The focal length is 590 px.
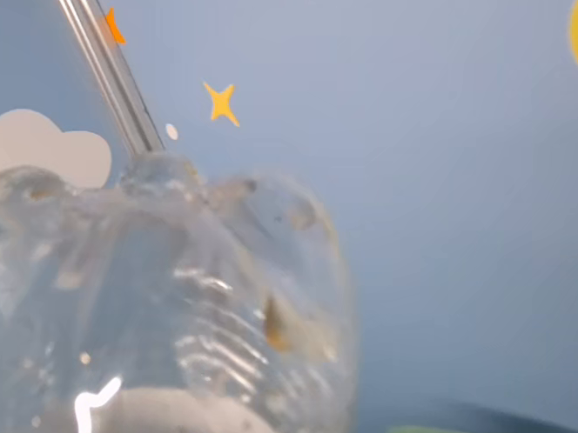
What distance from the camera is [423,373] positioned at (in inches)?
22.26

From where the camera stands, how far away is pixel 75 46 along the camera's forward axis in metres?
0.673

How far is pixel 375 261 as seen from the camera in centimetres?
53.6

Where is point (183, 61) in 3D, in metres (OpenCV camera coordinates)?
(-0.111, -0.150, 0.597)

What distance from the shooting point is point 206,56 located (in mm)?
563

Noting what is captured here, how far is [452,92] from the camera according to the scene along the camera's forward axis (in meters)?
0.410

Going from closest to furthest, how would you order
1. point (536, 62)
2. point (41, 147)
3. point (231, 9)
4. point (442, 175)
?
point (536, 62) < point (442, 175) < point (231, 9) < point (41, 147)

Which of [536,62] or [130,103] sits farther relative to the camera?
[130,103]

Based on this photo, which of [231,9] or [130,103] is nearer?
[231,9]

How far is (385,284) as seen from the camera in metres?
0.542

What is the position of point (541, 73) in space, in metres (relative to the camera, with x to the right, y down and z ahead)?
(0.127, -0.073, 0.370)

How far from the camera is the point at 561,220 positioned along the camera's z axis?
409mm

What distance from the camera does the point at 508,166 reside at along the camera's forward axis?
1.357 ft

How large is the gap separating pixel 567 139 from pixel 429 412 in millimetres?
288

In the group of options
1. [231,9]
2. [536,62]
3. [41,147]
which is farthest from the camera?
[41,147]

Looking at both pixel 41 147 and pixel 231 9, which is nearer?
pixel 231 9

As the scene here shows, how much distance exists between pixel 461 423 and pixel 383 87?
11.12 inches

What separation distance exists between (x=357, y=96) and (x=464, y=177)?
0.296 feet

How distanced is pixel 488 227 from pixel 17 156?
0.481 meters

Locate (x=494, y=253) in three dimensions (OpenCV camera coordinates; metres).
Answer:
(0.129, 0.023, 0.453)

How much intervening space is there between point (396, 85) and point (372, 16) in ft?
0.153

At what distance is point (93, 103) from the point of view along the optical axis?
27.00 inches

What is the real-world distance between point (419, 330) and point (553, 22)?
0.872 ft
